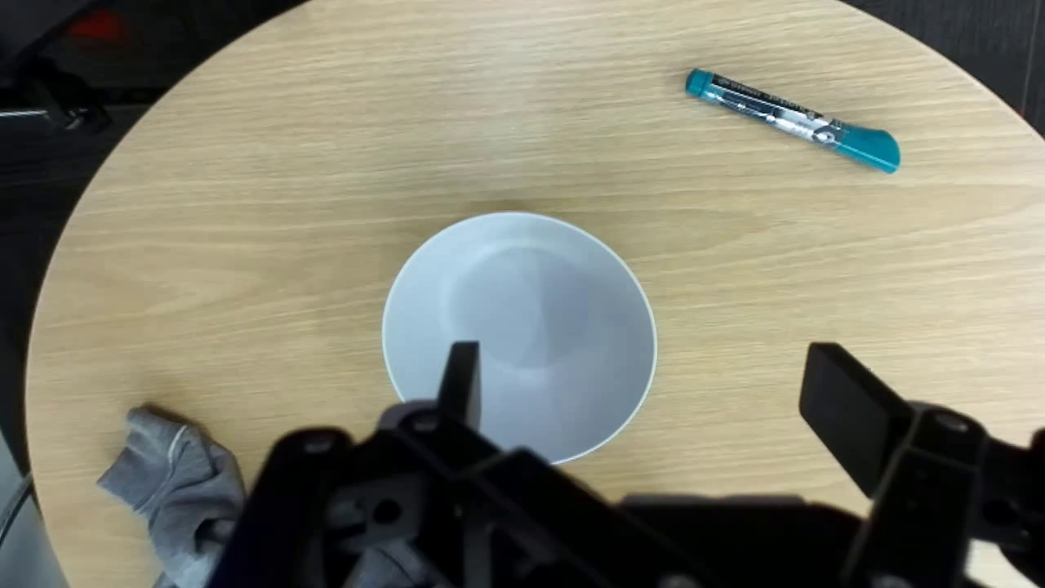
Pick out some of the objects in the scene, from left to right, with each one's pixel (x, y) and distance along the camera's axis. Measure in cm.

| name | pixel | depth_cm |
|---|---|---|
| gray cloth | [188, 488] | 47.4 |
| white bowl | [565, 331] | 41.6 |
| teal marker | [878, 149] | 36.5 |

